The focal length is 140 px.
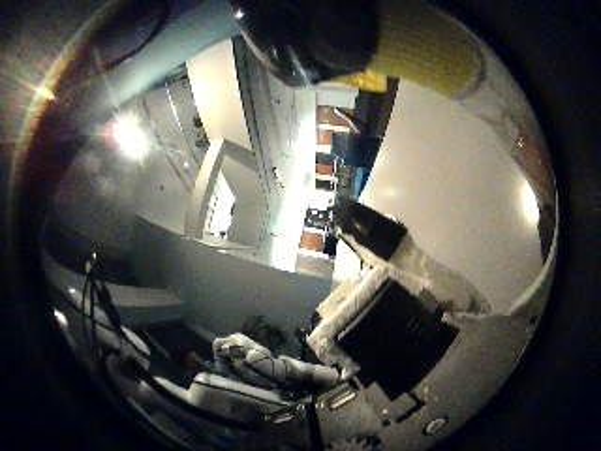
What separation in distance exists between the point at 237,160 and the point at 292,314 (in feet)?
12.78

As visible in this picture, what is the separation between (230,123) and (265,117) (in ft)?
3.62

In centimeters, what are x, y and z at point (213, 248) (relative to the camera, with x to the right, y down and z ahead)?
(-166.8, 52.6, 249.7)

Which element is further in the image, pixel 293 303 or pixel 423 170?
pixel 293 303

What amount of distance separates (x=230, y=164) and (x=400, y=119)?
4.50m

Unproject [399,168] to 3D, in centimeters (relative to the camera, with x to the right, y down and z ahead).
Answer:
(31.3, -16.8, 37.0)

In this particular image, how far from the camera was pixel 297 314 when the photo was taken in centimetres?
212.7

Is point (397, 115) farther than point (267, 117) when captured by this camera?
No

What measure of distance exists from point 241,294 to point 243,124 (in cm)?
373.9

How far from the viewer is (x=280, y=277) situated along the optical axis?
2304 millimetres

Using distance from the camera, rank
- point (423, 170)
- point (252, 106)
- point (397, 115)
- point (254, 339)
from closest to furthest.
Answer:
1. point (423, 170)
2. point (397, 115)
3. point (254, 339)
4. point (252, 106)

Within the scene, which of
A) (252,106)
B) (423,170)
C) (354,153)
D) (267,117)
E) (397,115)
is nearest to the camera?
(423,170)

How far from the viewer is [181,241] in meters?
2.58

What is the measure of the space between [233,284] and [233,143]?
141.27 inches

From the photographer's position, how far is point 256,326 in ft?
6.72

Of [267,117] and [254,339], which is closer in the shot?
[254,339]

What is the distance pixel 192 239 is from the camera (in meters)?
2.57

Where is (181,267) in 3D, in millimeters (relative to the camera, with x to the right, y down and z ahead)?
(-2541, 990, 2434)

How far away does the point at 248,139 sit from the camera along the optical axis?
10.754 ft

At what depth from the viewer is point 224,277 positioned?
2359 mm

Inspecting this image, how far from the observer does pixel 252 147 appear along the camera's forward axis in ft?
11.05

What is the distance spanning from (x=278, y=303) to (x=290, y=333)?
0.59 metres

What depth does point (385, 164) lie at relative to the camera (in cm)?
48.7
